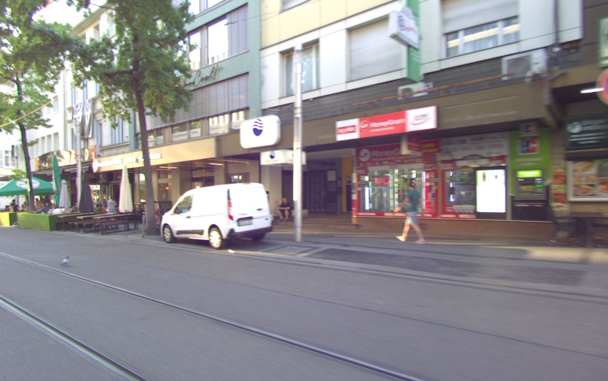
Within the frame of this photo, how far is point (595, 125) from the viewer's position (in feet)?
31.7

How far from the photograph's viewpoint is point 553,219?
10575 mm

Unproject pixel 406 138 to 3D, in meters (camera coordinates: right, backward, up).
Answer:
(2.88, -11.05, 1.41)

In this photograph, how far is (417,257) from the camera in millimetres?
8674

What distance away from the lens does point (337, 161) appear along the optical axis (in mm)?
18039

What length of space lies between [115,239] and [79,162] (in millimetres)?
10440

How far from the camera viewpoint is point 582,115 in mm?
9685

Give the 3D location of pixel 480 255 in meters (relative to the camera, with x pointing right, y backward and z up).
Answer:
(3.88, -8.70, -1.40)

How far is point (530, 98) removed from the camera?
8.68 m

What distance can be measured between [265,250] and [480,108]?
6.29m

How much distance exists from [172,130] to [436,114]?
15.8 metres

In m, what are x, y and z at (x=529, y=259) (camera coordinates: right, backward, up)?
(4.55, -8.02, -1.36)

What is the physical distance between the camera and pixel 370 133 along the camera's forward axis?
11011 millimetres

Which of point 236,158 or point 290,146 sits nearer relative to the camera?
point 290,146

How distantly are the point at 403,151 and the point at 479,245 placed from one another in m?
3.10

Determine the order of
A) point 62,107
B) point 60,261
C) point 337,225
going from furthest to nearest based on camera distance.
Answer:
point 62,107, point 337,225, point 60,261

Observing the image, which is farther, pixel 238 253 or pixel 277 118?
pixel 277 118

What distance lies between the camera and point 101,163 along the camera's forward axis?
21.7 m

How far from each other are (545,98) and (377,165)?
588cm

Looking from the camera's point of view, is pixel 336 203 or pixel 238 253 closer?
pixel 238 253

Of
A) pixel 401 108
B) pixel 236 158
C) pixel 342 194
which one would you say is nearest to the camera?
pixel 401 108

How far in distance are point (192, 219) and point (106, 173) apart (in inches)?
700

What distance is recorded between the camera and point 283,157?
45.5ft
